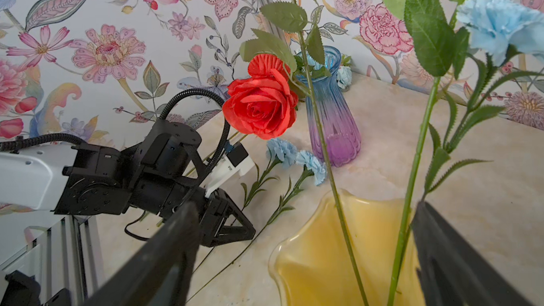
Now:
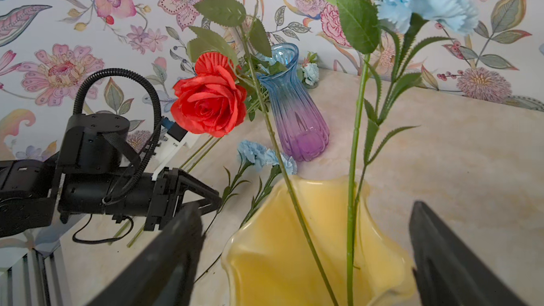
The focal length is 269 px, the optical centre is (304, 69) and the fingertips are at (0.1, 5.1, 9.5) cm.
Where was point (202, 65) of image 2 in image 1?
[255, 66]
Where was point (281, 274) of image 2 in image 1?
[322, 288]
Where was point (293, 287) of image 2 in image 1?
[331, 302]
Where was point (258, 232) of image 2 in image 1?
[305, 244]
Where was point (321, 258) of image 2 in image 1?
[362, 277]
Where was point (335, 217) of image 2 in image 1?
[383, 240]
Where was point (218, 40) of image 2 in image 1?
[277, 44]
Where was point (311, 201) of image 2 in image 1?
[358, 219]
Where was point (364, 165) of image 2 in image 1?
[424, 193]
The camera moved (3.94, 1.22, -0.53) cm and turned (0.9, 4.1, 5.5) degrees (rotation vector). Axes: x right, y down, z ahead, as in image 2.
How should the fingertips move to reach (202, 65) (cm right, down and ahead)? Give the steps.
Match in image 1: (255, 66)
Lens distortion: small
Corrected for the turn = (255, 66) rotated by (-0.9, -4.1, -5.5) degrees = (235, 76)
Disparity in x = 235 - 202 = 33 px
Pixels from centre = 235 - 304 = -69 px
Depth = (focal length · move right - pixels from centre · move ahead) / disparity = (269 · 3.94 - (-69) · (-0.53)) / 33 = (1059.86 - 36.57) / 33 = 1023.29 / 33 = 31.0 cm
Right of the camera = (x - centre x) · depth / focal length = (202 - 304) · 31.0 / 269 = -11.8 cm
Down from the camera = (y - centre y) · depth / focal length = (65 - 69) · 31.0 / 269 = -0.5 cm
From the fingertips = (right, down, depth) - fingertips = (-11.8, -0.5, 31.0) - (0.1, 5.1, 9.5) = (-11.9, -5.6, 21.5) cm
Would the fingertips close on that exact spot? no
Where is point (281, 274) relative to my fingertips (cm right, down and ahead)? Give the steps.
Match in image 1: (322, 288)
Lens distortion: small
Corrected for the turn = (322, 288) rotated by (-0.9, -4.1, -5.5) degrees = (324, 292)
Disparity in x = 324 - 281 = 43 px
Pixels from centre = 324 - 304 = 20 px
Depth = (focal length · move right - pixels from centre · move ahead) / disparity = (269 · 3.94 - 20 · (-0.53)) / 43 = (1059.86 - (-10.6)) / 43 = 1070.46 / 43 = 24.9 cm
Right of the camera ≈ -2.2 cm
Down from the camera ≈ 17.8 cm
From the fingertips = (right, down, depth) - fingertips = (-2.2, 17.8, 24.9) - (0.1, 5.1, 9.5) = (-2.3, 12.7, 15.4) cm
Would the fingertips close on that exact spot? no
